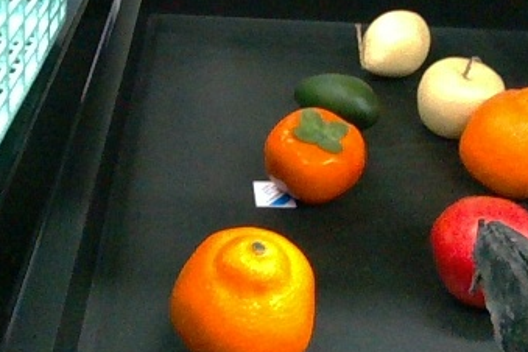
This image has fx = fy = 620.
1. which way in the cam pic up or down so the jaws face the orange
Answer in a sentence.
Move the hand down.
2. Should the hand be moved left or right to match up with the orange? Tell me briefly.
Right!
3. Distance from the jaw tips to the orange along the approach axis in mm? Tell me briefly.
Around 198 millimeters forward.
